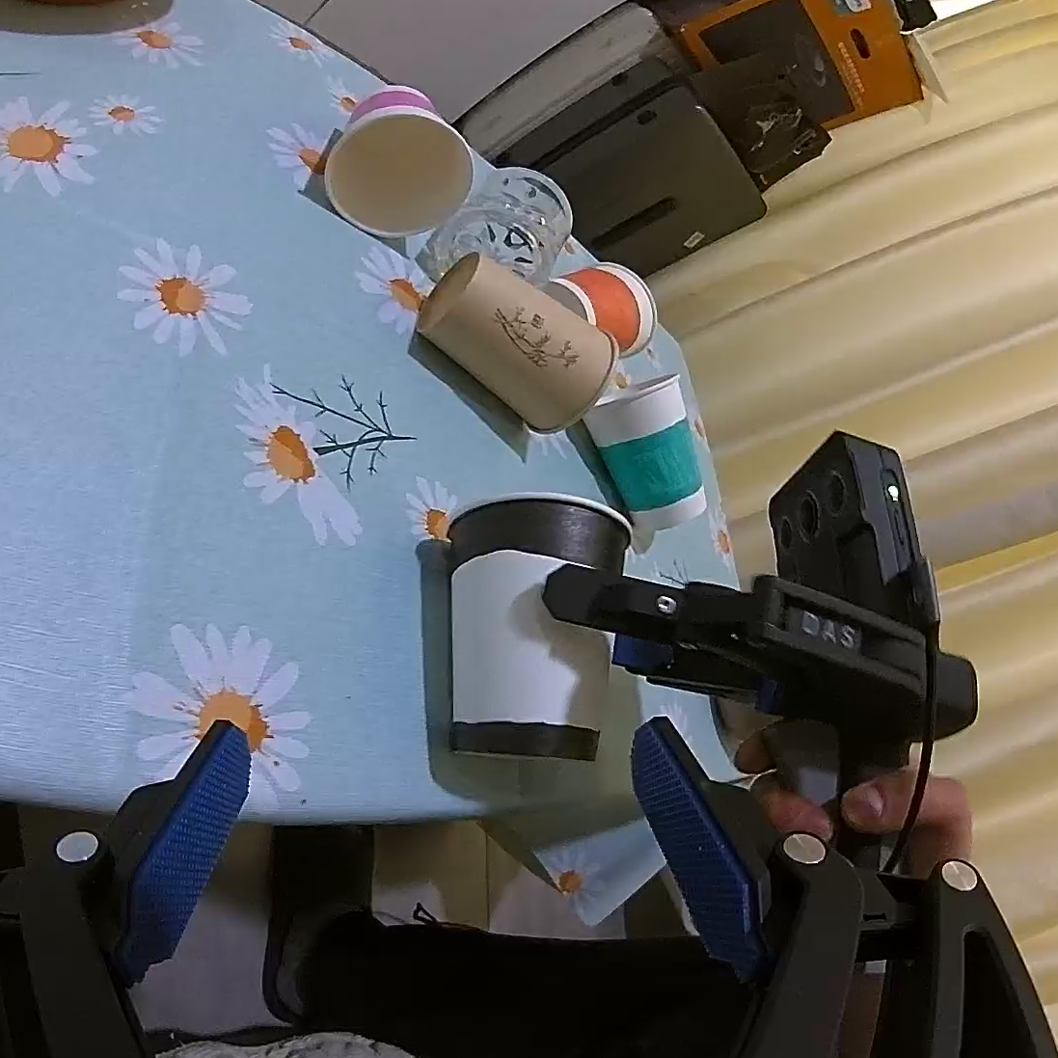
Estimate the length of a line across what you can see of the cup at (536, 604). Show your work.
Physical size: about 9.1 cm
Edges: (528, 757), (542, 494)
Size in the image = sqrt((542 - 528)^2 + (757 - 494)^2) = 263 px
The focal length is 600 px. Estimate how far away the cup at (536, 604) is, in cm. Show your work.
Depth = focal length * physical size / size in the image = 600 * 9.1 / 263 = 20.8 cm
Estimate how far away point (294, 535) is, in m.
0.203
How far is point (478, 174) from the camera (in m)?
0.410
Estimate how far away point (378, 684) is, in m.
0.211
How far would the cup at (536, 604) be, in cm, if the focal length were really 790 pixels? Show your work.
Depth = focal length * physical size / size in the image = 790 * 9.1 / 263 = 27.3 cm
